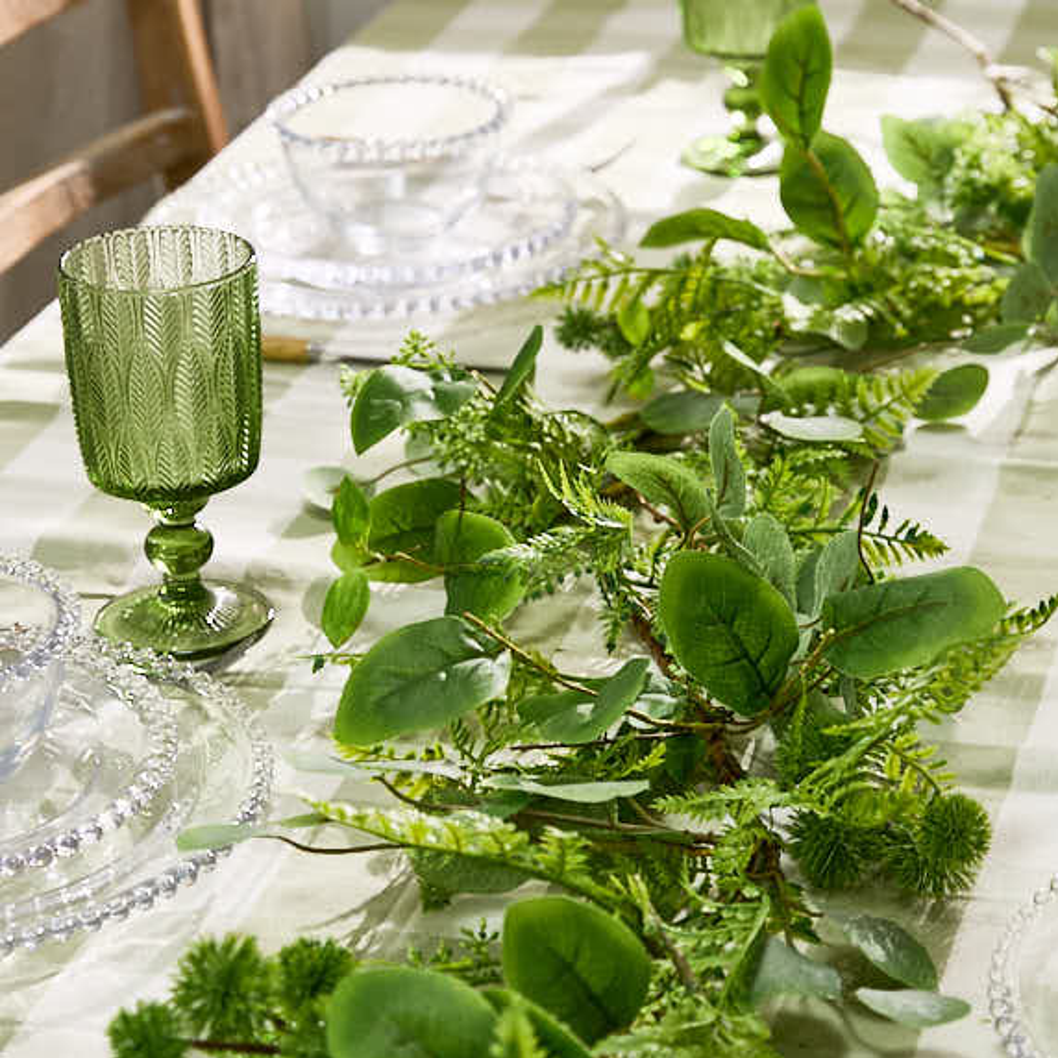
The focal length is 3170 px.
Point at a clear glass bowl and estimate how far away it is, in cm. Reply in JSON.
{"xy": [391, 152], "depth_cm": 169.0}
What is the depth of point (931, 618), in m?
1.093
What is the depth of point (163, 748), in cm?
116.6
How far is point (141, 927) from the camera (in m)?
1.128
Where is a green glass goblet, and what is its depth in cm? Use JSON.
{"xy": [169, 413], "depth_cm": 127.2}
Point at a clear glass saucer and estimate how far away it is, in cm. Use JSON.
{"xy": [431, 270], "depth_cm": 159.0}
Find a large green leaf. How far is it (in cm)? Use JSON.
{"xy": [909, 620], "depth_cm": 109.7}
